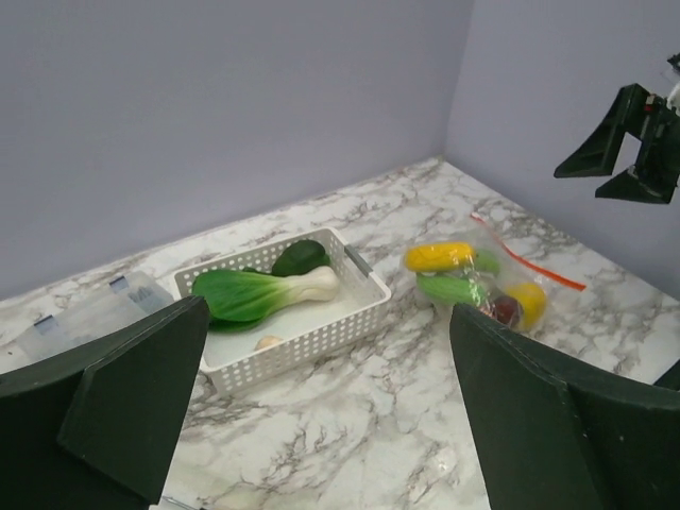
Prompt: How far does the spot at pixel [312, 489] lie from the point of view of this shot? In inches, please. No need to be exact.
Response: 20 in

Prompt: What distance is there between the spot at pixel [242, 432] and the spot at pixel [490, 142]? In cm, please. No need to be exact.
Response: 88 cm

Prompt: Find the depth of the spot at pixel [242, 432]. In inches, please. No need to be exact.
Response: 22 in

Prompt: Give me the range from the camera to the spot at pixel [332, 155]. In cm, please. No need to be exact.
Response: 96 cm

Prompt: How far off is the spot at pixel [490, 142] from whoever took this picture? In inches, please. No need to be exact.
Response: 41 in

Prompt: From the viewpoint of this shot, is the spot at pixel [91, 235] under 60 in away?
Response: yes

